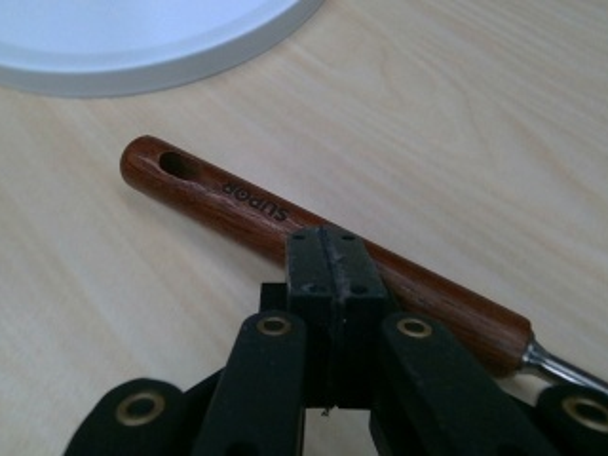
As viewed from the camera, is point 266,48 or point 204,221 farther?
point 266,48

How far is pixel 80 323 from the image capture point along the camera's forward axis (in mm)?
120

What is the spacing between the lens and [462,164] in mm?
149

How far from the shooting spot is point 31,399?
0.11 metres

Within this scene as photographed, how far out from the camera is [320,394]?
0.258 ft

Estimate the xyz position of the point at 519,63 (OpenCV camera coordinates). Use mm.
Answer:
(87, -67, 172)

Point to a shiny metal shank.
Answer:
[599, 386]

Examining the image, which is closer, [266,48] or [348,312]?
[348,312]

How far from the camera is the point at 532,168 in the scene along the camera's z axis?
0.15 metres

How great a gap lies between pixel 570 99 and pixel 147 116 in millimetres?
163

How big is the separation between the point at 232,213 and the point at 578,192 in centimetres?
11.9

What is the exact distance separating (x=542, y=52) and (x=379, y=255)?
13.7 centimetres

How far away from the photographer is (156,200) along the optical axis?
0.13m

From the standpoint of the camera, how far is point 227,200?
106 mm

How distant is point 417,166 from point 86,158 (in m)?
0.12

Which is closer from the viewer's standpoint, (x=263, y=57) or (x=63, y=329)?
(x=63, y=329)

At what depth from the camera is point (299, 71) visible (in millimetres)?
168

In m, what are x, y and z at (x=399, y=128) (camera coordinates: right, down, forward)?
(0.035, -0.037, 0.156)
